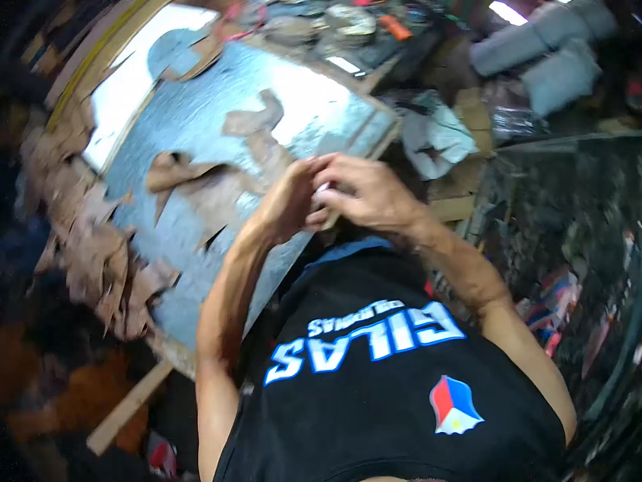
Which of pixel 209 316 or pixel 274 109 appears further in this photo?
pixel 274 109

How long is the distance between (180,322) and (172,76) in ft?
2.253

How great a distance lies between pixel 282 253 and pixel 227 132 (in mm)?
316

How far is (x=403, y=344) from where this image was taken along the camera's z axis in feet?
0.747

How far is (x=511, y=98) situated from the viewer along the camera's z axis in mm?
1255

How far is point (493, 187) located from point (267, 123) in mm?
1492

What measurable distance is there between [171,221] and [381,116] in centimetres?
55.4

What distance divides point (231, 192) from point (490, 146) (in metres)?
1.577

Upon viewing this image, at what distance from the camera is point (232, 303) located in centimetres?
31.9

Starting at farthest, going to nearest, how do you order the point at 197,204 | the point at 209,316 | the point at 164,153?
the point at 197,204
the point at 164,153
the point at 209,316

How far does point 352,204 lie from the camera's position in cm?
28.2

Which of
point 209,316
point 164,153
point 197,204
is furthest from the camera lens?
point 197,204

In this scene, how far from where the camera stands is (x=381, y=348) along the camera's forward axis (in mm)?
239

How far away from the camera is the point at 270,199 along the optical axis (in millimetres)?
282

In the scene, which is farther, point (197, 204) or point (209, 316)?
point (197, 204)

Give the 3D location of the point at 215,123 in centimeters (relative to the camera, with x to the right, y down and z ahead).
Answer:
(-26.7, -28.9, 52.4)

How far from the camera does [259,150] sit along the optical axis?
0.499 metres

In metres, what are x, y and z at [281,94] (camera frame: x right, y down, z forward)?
(-0.099, -0.350, 0.512)

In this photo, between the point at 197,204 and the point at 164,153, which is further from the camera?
the point at 197,204

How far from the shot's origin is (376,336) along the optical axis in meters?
0.260

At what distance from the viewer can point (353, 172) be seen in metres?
0.279

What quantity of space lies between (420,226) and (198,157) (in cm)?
51.7

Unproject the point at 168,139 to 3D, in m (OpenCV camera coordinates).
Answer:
(-0.414, -0.269, 0.530)
